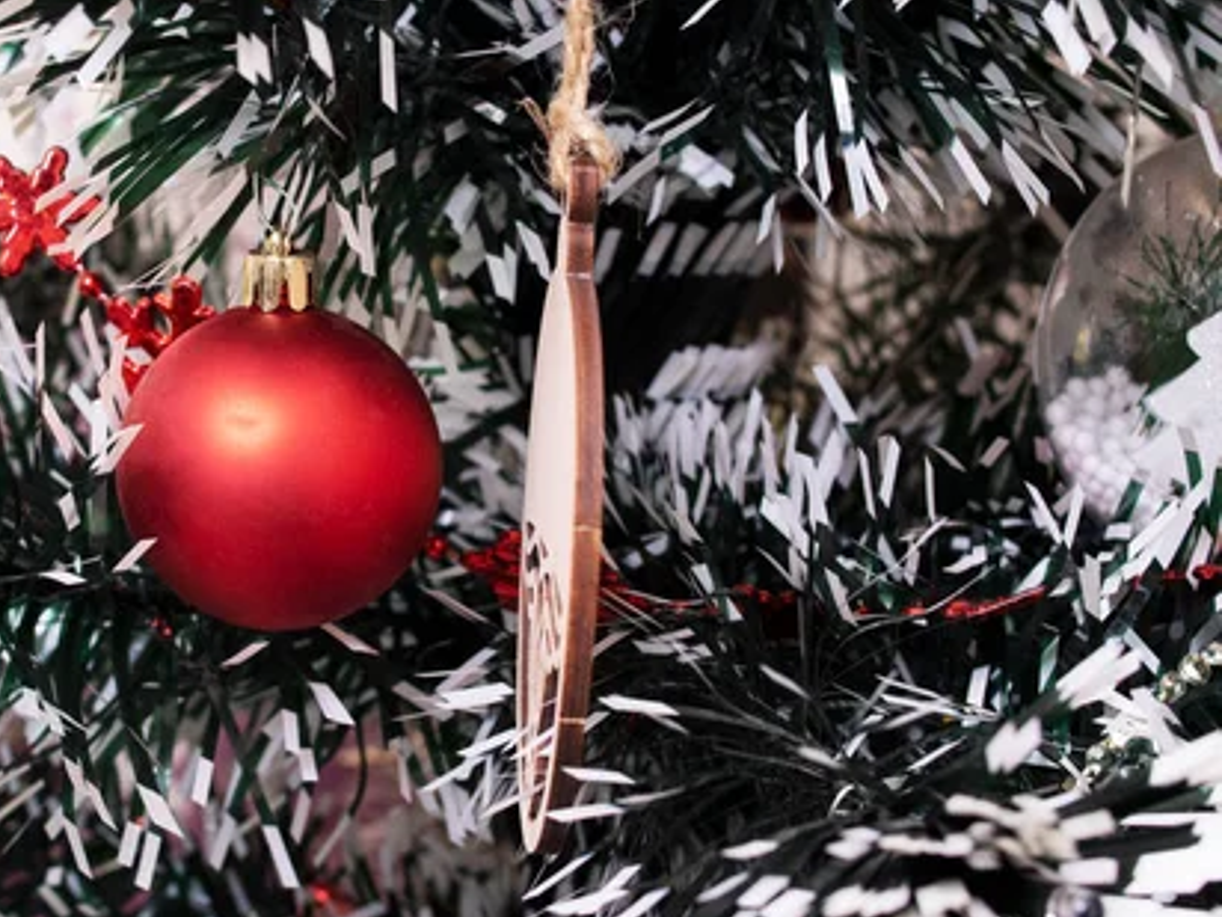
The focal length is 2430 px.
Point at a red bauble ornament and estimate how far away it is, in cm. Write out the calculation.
Pixel: (280, 461)
Edge pixels: (277, 244), (283, 627)
Size in the image = √((283 − 277)² + (627 − 244)²) = 383 px
Real size ≈ 6.5 cm
Distance = focal length × real size ÷ size in the image = 2430 × 6.5 ÷ 383 = 41.2 cm
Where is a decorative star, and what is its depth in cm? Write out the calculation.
Pixel: (31, 212)
Edge pixels: (16, 274), (48, 149)
Size in the image = √((48 − 16)² + (274 − 149)²) = 129 px
Real size ≈ 2.4 cm
Distance = focal length × real size ÷ size in the image = 2430 × 2.4 ÷ 129 = 45.2 cm
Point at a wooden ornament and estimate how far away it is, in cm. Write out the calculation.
Pixel: (565, 526)
Edge pixels: (547, 847), (582, 158)
Size in the image = √((582 − 547)² + (847 − 158)²) = 690 px
Real size ≈ 10.7 cm
Distance = focal length × real size ÷ size in the image = 2430 × 10.7 ÷ 690 = 37.7 cm
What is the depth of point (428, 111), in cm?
44.8
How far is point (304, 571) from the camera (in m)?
0.408
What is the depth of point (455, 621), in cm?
49.2
